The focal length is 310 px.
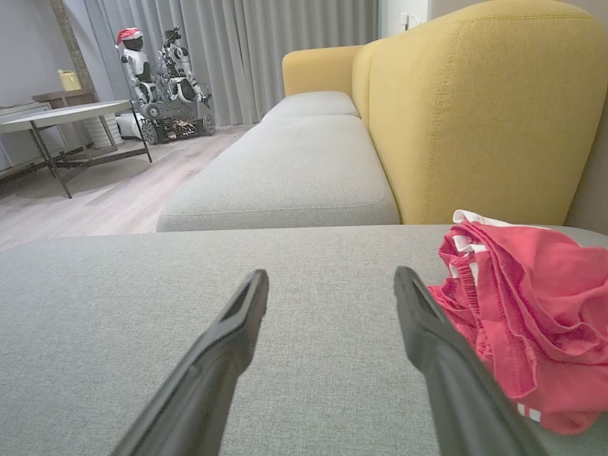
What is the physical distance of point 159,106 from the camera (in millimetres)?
3218

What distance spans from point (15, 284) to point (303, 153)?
27.26 inches

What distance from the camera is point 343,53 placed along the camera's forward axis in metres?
2.64

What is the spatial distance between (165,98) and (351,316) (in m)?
3.66

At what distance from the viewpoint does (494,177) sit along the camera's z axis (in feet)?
1.78

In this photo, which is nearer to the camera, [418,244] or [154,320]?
[154,320]

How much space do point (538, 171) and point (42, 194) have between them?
103.88 inches

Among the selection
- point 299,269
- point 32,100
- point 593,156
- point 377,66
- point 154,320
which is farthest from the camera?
point 32,100

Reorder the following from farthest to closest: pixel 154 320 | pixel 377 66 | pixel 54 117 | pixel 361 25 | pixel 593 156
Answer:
pixel 361 25, pixel 54 117, pixel 377 66, pixel 593 156, pixel 154 320

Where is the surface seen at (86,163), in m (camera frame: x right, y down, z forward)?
(-1.487, -0.436, 2.255)

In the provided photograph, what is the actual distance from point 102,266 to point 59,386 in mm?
209

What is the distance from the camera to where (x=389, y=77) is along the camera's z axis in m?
0.91

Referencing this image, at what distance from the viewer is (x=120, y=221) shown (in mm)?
1576

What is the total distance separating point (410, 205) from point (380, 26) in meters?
3.02

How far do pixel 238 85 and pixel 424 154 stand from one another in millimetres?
3534

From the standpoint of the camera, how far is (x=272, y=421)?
22.4 centimetres

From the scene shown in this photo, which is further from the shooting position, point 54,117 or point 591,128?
point 54,117

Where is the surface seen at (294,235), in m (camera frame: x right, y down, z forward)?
(-0.014, 0.012, 0.490)

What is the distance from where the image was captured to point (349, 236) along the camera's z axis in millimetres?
464

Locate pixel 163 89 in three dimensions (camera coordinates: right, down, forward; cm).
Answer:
(-144.2, -141.7, 340.7)

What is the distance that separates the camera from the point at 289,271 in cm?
38.3

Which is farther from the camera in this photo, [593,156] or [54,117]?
[54,117]

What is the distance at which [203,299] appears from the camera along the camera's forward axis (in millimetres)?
352
